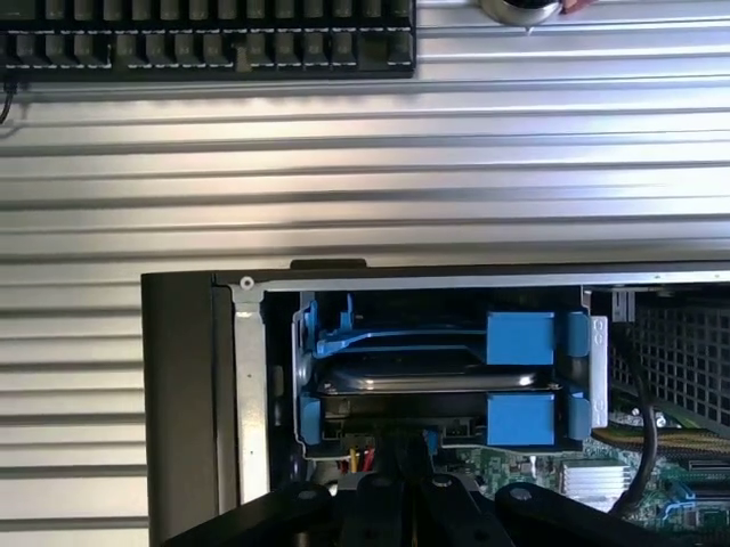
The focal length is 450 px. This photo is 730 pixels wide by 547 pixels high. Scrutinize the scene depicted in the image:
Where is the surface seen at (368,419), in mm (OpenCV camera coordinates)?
(2, 57, 180)

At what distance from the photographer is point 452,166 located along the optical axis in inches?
13.23

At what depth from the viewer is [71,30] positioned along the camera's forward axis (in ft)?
1.002

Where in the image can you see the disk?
[429, 377]

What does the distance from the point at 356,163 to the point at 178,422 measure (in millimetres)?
230

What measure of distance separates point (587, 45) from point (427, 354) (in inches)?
11.24

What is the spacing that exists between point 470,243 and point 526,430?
183mm

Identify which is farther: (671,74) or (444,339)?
(671,74)

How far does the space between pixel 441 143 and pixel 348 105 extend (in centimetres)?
7.5

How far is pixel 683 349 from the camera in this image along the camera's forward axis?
0.669 feet

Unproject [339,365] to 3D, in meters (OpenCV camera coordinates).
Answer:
(-0.011, 0.039, 0.203)

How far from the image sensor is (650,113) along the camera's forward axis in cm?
33.5

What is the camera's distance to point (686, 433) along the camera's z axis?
23.4cm

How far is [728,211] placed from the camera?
13.18 inches

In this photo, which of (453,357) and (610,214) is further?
(610,214)

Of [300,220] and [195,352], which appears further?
[300,220]

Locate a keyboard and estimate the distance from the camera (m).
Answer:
[205,34], 0.298 m

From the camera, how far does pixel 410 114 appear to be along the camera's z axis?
0.335 m

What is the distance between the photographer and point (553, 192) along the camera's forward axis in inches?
13.24
